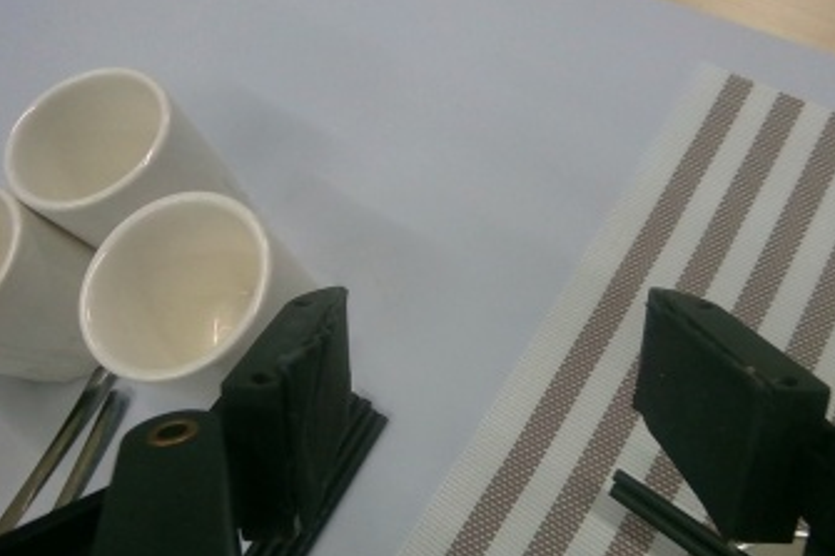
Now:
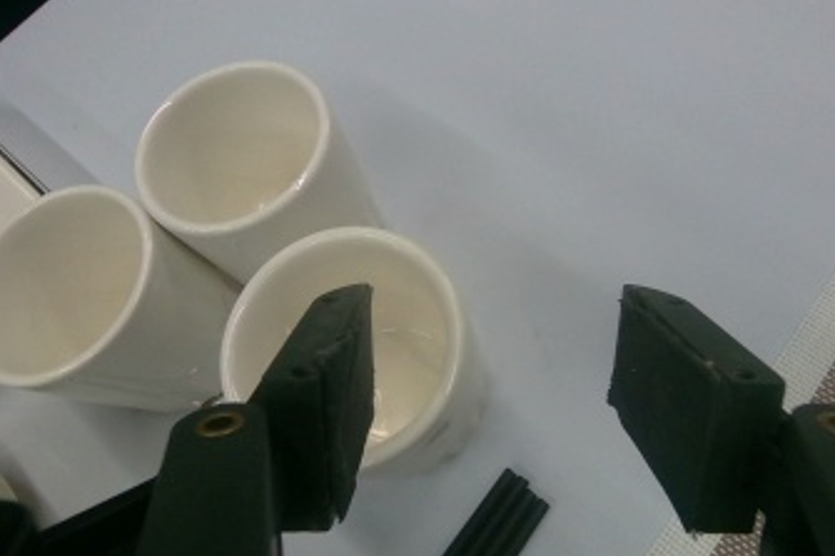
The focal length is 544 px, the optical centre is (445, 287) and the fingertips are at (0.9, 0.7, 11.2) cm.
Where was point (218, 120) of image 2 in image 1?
[81, 121]
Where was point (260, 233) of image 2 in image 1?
[114, 204]
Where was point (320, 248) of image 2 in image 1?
[163, 211]
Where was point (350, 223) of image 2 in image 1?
[192, 188]
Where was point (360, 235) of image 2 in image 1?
[199, 198]
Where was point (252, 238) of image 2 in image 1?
[108, 209]
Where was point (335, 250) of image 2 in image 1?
[173, 210]
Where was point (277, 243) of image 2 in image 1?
[128, 211]
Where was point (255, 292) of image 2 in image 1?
[104, 250]
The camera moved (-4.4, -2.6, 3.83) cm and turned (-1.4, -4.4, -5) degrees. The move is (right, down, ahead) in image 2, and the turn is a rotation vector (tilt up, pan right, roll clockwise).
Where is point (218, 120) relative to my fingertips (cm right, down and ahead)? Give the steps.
Match in image 1: (81, 121)
Lens distortion: small
Without the rotation = (81, 121) rotated by (1.4, 4.4, 5) degrees = (151, 86)
Shift in x = 151 - 218 = -67 px
Pixels from centre = 151 - 445 = -294 px
Depth = (focal length * move right - pixels from centre * move ahead) / shift = (544 * (-4.4) - (-294) * 3.83) / (-67) = (-2393.6 - (-1126.02)) / (-67) = -1267.58 / (-67) = 18.9 cm
Right of the camera = (x - centre x) * depth / focal length = (218 - 445) * 18.9 / 544 = -7.9 cm
Down from the camera = (y - centre y) * depth / focal length = (120 - 287) * 18.9 / 544 = -5.8 cm
From the fingertips = (right, down, depth) - fingertips = (-7.9, -5.8, 18.9) - (0.9, 0.7, 11.2) = (-8.8, -6.5, 7.7) cm
Between the fingers? no
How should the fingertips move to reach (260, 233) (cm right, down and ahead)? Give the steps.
Match in image 1: (114, 204)
Lens distortion: small
Without the rotation = (114, 204) rotated by (1.4, 4.4, 5) degrees = (176, 168)
Shift in x = 176 - 260 = -84 px
Pixels from centre = 176 - 445 = -269 px
Depth = (focal length * move right - pixels from centre * move ahead) / shift = (544 * (-4.4) - (-269) * 3.83) / (-84) = (-2393.6 - (-1030.27)) / (-84) = -1363.33 / (-84) = 16.2 cm
Right of the camera = (x - centre x) * depth / focal length = (260 - 445) * 16.2 / 544 = -5.5 cm
Down from the camera = (y - centre y) * depth / focal length = (233 - 287) * 16.2 / 544 = -1.6 cm
From the fingertips = (right, down, depth) - fingertips = (-5.5, -1.6, 16.2) - (0.9, 0.7, 11.2) = (-6.4, -2.3, 5.0) cm
Between the fingers? no
